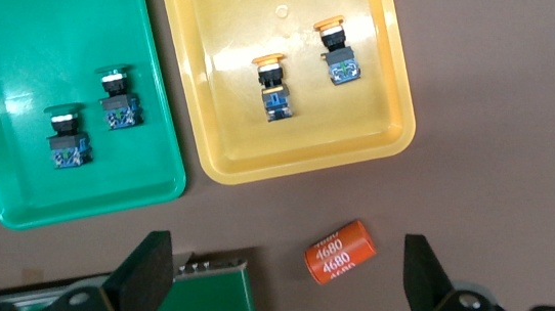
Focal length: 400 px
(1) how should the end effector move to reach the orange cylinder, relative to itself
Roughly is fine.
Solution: Roughly 51 millimetres right, 154 millimetres down and 298 millimetres forward.
